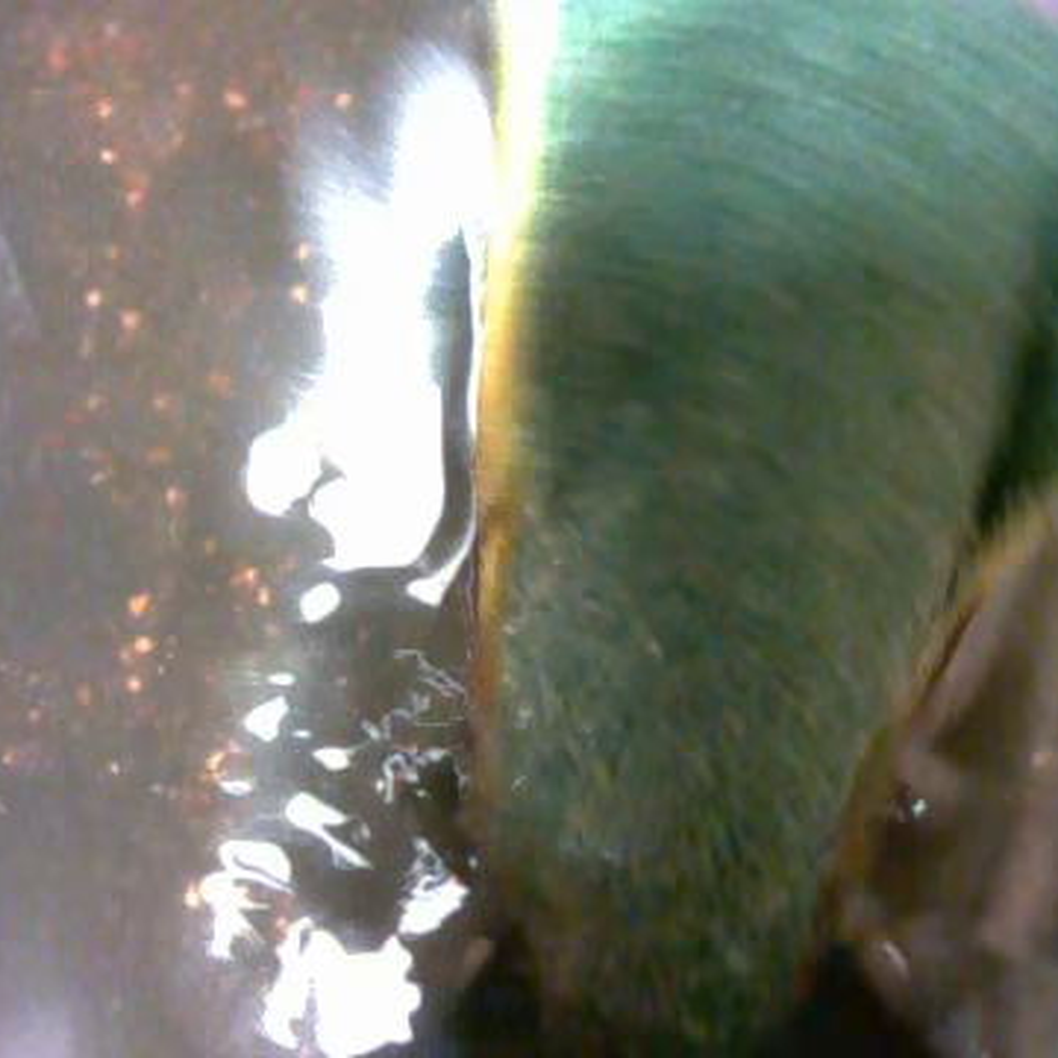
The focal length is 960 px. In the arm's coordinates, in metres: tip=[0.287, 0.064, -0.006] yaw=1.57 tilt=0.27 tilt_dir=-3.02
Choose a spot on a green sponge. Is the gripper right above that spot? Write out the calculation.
Green sponge: at (762, 530)
Going straight down, the gripper lands at: (665, 875)
Gap right in the picture ≈ 0.009 m
Gap up in the picture ≈ 0.036 m
Picture right, in the arm's axes = (cos(yaw), sin(yaw)) = (cos(1.57), sin(1.57)) = (0.001, 1.000)
Picture up, in the arm's axes = (-sin(yaw), cos(yaw)) = (-1.000, 0.001)
Move = gap right * picture right + gap up * picture up = 0.009 * (0.001, 1.000) + 0.036 * (-1.000, 0.001) = (-0.036, 0.009) m
Target = tip + move = (0.287, 0.064) + (-0.036, 0.009) = (0.251, 0.073) m
Length of the move = sqrt((-0.036)^2 + 0.009^2) = 0.037 m
Lined up (within 0.02 m)? 0.037 >= 0.02, so no
